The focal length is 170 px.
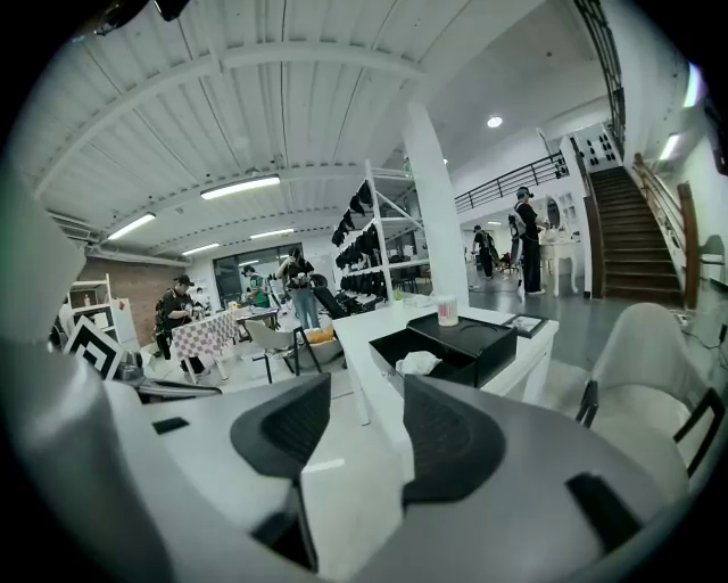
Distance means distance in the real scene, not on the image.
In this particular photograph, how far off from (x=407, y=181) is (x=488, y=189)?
249.51 inches

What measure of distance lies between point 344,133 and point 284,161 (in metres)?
1.029

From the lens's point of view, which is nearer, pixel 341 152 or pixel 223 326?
pixel 223 326

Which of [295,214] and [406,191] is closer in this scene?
[406,191]

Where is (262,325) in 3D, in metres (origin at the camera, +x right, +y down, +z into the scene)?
(-0.864, 0.276, 1.270)

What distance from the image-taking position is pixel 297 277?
98.88 inches

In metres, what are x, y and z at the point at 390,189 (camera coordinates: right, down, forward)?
(0.260, -1.147, 1.766)

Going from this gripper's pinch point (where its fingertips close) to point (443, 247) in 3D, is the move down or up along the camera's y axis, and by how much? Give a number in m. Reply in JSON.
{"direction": "up", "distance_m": 0.440}

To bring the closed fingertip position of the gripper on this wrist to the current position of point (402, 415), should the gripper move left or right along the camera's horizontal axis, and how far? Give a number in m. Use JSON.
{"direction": "right", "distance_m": 0.066}

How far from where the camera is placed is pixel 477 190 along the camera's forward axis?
575.1 centimetres

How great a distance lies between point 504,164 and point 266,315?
839.7 centimetres

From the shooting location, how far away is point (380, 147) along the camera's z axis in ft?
7.444

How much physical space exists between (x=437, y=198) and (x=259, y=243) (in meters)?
4.955

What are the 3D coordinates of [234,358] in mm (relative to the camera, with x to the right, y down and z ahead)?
(-2295, 1154, 2437)

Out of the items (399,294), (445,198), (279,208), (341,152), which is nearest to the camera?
(399,294)

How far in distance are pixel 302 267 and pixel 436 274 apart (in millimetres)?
1964

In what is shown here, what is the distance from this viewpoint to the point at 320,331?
2.081 meters

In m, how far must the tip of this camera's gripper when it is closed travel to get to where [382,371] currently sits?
0.311

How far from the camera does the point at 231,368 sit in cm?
207.7

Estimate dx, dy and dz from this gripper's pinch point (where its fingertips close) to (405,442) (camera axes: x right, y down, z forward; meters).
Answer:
(0.062, 0.167, 0.094)

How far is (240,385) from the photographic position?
164.1 centimetres

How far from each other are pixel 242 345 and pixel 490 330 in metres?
4.059

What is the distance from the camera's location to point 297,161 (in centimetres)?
227.9

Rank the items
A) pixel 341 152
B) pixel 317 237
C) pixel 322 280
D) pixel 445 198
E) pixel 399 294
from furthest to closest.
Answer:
pixel 317 237 > pixel 341 152 > pixel 322 280 > pixel 445 198 > pixel 399 294

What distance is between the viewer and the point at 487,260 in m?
4.412

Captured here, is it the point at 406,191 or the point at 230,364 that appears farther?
the point at 230,364

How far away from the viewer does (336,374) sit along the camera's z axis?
175.6cm
